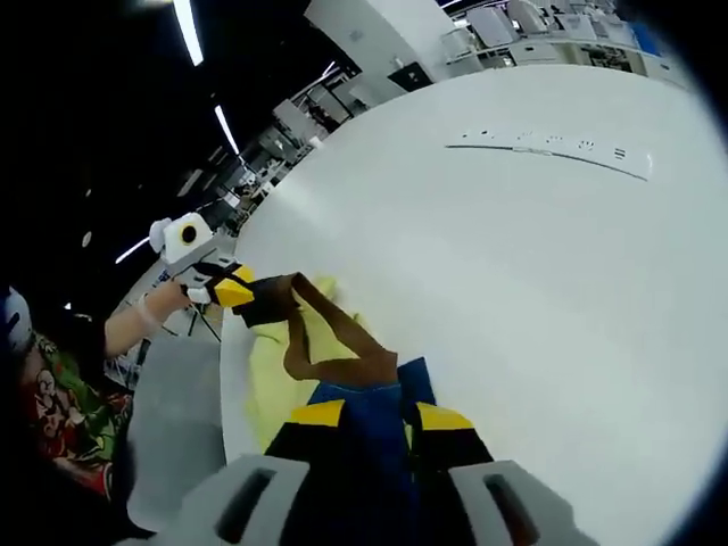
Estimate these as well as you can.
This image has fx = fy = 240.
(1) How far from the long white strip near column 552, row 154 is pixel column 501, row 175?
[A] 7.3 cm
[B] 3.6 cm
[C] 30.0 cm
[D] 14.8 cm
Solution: A
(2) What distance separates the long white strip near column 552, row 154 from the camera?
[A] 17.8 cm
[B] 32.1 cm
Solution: A
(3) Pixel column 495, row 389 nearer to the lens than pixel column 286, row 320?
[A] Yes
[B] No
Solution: A
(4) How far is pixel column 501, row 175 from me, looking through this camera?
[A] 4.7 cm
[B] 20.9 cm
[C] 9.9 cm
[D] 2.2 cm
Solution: B
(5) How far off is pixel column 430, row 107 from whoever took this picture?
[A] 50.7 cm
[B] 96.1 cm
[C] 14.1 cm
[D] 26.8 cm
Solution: A
